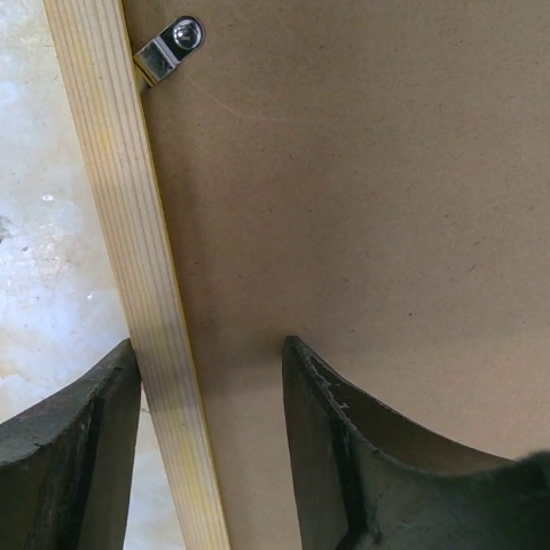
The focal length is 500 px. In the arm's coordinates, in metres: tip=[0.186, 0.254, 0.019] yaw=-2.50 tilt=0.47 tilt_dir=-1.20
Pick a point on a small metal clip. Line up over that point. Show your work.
Small metal clip: at (160, 56)
Where the gripper would land: (213, 342)
Offset right in the image ≈ -0.012 m
Offset up in the image ≈ 0.080 m
Image right, in the arm's axes = (cos(yaw), sin(yaw)) = (cos(-2.50), sin(-2.50)) = (-0.801, -0.598)
Image up, in the arm's axes = (-sin(yaw), cos(yaw)) = (0.598, -0.801)
Move = offset right * image right + offset up * image up = -0.012 * (-0.801, -0.598) + 0.080 * (0.598, -0.801) = (0.057, -0.057) m
Target = tip + move = (0.186, 0.254) + (0.057, -0.057) = (0.243, 0.197) m
Length of the move = sqrt(0.057^2 + (-0.057)^2) = 0.081 m
Lined up before moving (within 0.02 m)? 0.081 >= 0.02, so no
